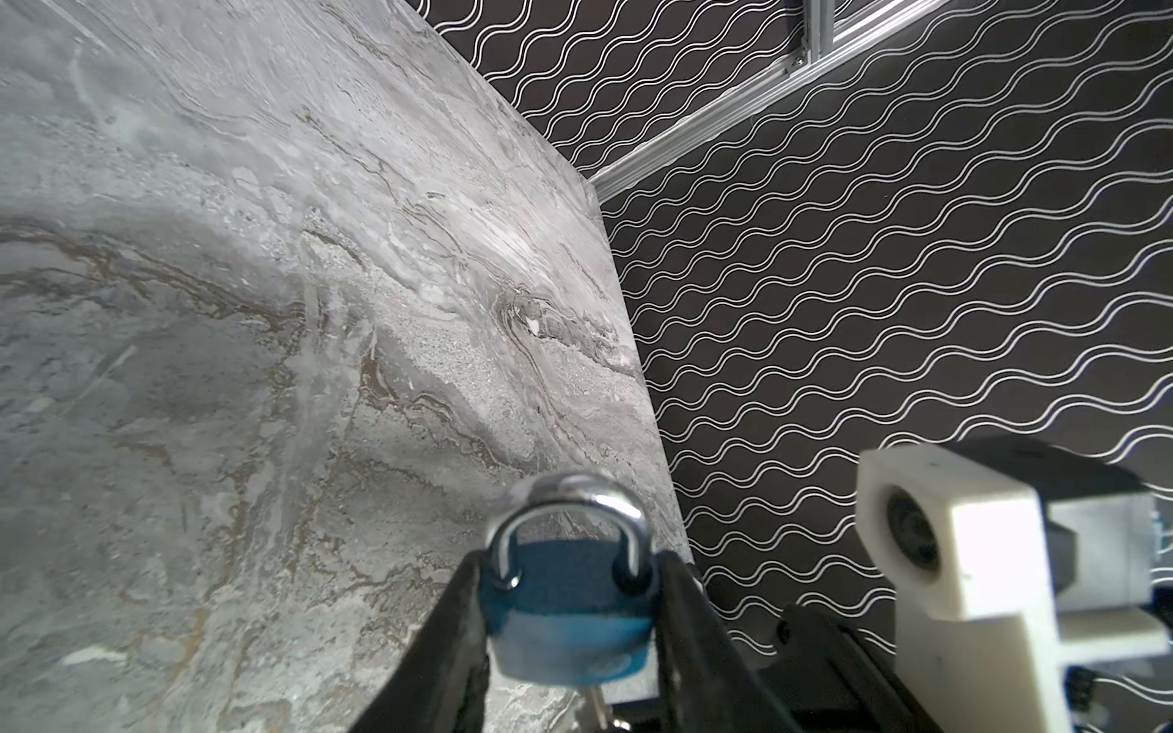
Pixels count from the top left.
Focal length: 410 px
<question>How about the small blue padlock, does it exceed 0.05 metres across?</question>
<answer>no</answer>
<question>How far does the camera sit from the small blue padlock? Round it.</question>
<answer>0.08 metres</answer>
